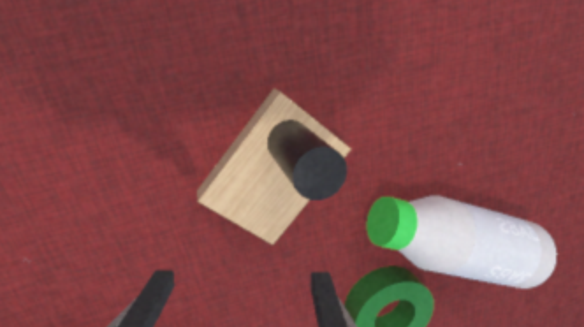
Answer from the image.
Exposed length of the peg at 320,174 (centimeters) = 4.8
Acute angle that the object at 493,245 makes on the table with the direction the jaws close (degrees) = 19
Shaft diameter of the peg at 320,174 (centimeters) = 2.4
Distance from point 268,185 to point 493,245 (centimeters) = 14.0
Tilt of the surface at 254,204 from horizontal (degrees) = 0
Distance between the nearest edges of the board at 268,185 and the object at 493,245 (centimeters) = 3.8
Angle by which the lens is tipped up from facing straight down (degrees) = 26
